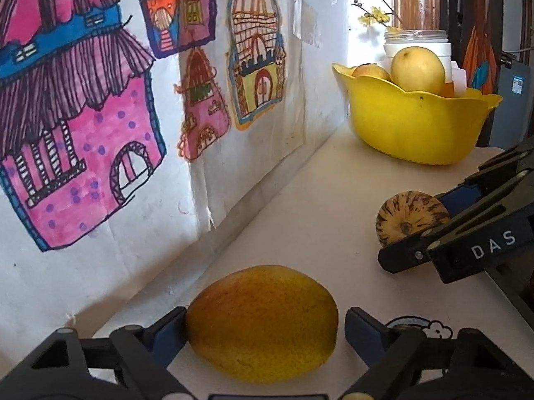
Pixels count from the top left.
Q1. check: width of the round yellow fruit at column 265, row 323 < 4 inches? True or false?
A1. True.

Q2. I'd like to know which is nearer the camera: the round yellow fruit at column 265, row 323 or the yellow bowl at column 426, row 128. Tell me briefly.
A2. Looks like the round yellow fruit.

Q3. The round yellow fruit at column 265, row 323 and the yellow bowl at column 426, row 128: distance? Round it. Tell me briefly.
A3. ~11 inches

